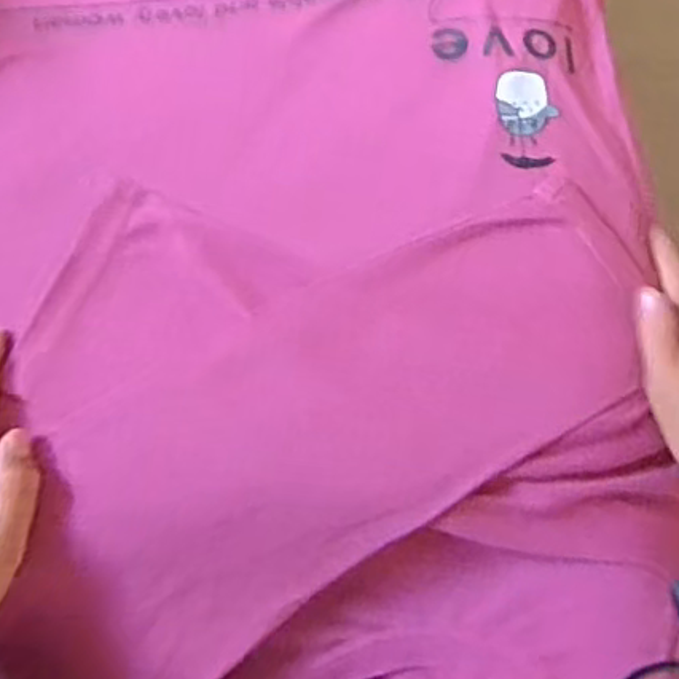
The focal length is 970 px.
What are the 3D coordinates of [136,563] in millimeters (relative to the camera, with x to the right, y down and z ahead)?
(-97, 109, 535)

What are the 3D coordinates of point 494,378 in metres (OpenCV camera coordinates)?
(0.086, 0.021, 0.529)

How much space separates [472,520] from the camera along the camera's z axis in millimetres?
536

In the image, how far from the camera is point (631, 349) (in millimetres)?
538

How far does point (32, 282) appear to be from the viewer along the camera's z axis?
543 mm

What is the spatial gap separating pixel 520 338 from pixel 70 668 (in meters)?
0.278

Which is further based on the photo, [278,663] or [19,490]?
[278,663]

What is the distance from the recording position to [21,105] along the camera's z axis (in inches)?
22.28

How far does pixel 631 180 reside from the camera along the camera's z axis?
0.577m

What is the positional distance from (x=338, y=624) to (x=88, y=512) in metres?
0.146

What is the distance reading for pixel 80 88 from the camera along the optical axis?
0.569 m

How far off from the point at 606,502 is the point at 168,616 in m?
0.235

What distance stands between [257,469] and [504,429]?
0.130 meters

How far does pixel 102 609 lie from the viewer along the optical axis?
0.538 m

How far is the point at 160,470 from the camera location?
0.532 meters

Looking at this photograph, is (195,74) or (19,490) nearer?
(19,490)

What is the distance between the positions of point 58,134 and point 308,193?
14.1 centimetres

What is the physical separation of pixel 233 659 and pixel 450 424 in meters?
0.162

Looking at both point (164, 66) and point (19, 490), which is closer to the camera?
point (19, 490)

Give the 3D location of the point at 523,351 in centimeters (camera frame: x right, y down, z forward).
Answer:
(10.2, 0.6, 53.0)

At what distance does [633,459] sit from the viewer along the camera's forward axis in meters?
0.538
